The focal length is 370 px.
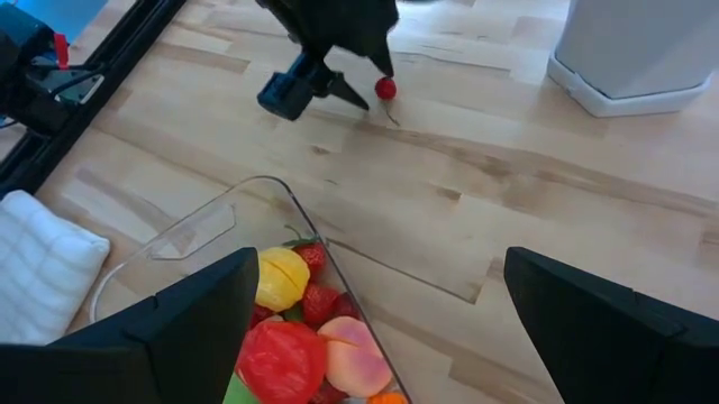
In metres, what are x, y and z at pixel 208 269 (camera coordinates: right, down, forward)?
(-0.036, 0.017, 0.088)

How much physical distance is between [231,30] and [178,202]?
26.8cm

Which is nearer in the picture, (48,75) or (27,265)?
(27,265)

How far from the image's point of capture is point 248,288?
0.10 metres

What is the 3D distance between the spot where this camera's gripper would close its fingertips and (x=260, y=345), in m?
0.17

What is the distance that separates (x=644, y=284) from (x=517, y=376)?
115 millimetres

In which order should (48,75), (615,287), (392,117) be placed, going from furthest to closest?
(48,75) → (392,117) → (615,287)

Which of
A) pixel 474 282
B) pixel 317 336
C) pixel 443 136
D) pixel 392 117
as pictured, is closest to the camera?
pixel 317 336

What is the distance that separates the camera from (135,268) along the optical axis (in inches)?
15.56

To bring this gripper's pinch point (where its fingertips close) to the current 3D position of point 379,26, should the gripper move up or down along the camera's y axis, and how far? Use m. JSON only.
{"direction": "up", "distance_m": 0.151}

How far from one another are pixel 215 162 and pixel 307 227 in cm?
15.3

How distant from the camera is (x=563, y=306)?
3.28 inches

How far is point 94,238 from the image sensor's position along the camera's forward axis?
0.41 meters

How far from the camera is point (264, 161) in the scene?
0.41 m

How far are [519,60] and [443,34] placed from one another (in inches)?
3.61

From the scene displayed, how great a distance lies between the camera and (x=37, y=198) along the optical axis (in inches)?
19.32

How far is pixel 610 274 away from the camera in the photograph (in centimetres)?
27.3

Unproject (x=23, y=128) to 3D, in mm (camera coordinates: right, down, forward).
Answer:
(-518, -110, 560)

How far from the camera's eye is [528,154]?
0.33 meters

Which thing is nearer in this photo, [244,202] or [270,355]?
[270,355]

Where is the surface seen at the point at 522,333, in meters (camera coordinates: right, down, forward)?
(0.124, 0.101, 0.273)

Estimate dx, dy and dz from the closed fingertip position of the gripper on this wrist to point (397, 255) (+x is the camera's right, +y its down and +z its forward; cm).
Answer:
(2.4, 3.1, 21.5)

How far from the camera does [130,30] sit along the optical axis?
1.867ft

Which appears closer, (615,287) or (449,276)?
(615,287)

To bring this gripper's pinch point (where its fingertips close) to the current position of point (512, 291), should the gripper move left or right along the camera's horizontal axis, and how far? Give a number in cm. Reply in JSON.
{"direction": "right", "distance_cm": 3.4}

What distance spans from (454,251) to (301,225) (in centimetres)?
14.8

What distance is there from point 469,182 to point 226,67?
1.178 feet
